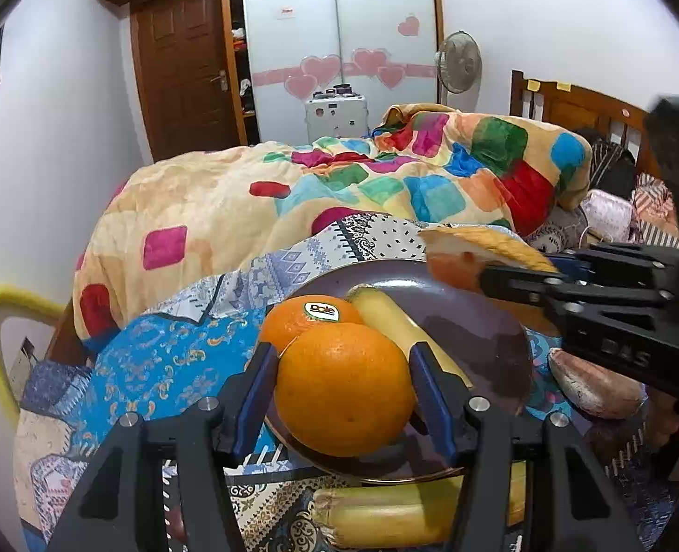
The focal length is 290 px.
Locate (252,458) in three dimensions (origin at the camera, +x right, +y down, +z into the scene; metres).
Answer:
(-0.055, 0.114, 0.146)

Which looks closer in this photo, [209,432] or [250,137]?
[209,432]

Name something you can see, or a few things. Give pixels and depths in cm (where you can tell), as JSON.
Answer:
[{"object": "pinkish sweet potato", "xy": [591, 385]}, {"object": "Dole sticker", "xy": [323, 312], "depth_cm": 16.1}, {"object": "dark purple plate", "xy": [484, 334], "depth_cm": 19.3}, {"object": "patterned cloth", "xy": [158, 362], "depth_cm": 20.6}, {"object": "colourful quilt", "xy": [391, 189], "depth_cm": 50.9}, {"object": "yellow banana", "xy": [400, 329], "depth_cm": 17.5}]

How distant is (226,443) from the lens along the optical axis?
2.41 inches

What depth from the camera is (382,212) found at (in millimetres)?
465

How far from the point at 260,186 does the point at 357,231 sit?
0.890ft

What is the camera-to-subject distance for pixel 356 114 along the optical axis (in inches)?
57.25

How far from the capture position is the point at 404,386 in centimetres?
10.3

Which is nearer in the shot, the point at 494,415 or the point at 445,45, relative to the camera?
the point at 494,415

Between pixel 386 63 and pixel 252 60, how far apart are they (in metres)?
0.918

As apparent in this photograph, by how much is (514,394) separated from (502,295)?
66 mm

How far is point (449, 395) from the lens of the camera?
79 mm

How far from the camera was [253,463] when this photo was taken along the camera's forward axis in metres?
0.143

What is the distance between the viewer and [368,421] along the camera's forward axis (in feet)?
0.323

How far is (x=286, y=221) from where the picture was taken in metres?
0.414

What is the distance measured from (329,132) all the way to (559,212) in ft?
4.303

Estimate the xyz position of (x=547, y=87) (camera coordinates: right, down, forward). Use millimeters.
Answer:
(1046, -953, 914)

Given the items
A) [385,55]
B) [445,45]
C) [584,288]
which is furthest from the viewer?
[385,55]
